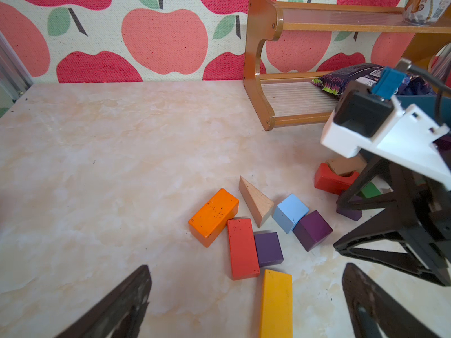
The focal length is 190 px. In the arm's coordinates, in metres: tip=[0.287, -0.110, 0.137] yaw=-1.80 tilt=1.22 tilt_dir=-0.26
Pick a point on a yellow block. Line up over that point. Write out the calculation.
Yellow block: pixel (276, 303)
Where the gripper would land: (233, 311)
Gap right in the picture ≈ 0.041 m
Gap up in the picture ≈ 0.004 m
Picture right, in the arm's axes = (cos(yaw), sin(yaw)) = (cos(-1.80), sin(-1.80)) = (-0.227, -0.974)
Picture up, in the arm's axes = (-sin(yaw), cos(yaw)) = (0.974, -0.227)
Move = gap right * picture right + gap up * picture up = 0.041 * (-0.227, -0.974) + 0.004 * (0.974, -0.227) = (-0.005, -0.041) m
Goal = tip + move = (0.287, -0.110) + (-0.005, -0.041) = (0.282, -0.151) m
Distance to move = sqrt((-0.005)^2 + (-0.041)^2) = 0.041 m
Lined up already (within 0.02 m)? 0.041 >= 0.02, so no
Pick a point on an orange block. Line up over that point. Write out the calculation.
Orange block: pixel (207, 223)
Where the gripper would land: (233, 311)
Gap right in the picture ≈ -0.033 m
Gap up in the picture ≈ 0.072 m
Picture right, in the arm's axes = (cos(yaw), sin(yaw)) = (cos(-1.80), sin(-1.80)) = (-0.227, -0.974)
Picture up, in the arm's axes = (-sin(yaw), cos(yaw)) = (0.974, -0.227)
Move = gap right * picture right + gap up * picture up = -0.033 * (-0.227, -0.974) + 0.072 * (0.974, -0.227) = (0.078, 0.016) m
Goal = tip + move = (0.287, -0.110) + (0.078, 0.016) = (0.365, -0.094) m
Distance to move = sqrt(0.078^2 + 0.016^2) = 0.080 m
Lined up already (within 0.02 m)? 0.080 >= 0.02, so no
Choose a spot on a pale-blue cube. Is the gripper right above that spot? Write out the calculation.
Pale-blue cube: pixel (291, 209)
Where the gripper would land: (233, 311)
Gap right in the picture ≈ 0.068 m
Gap up in the picture ≈ 0.094 m
Picture right, in the arm's axes = (cos(yaw), sin(yaw)) = (cos(-1.80), sin(-1.80)) = (-0.227, -0.974)
Picture up, in the arm's axes = (-sin(yaw), cos(yaw)) = (0.974, -0.227)
Move = gap right * picture right + gap up * picture up = 0.068 * (-0.227, -0.974) + 0.094 * (0.974, -0.227) = (0.076, -0.088) m
Goal = tip + move = (0.287, -0.110) + (0.076, -0.088) = (0.363, -0.198) m
Distance to move = sqrt(0.076^2 + (-0.088)^2) = 0.116 m
Lined up (within 0.02 m)? 0.116 >= 0.02, so no
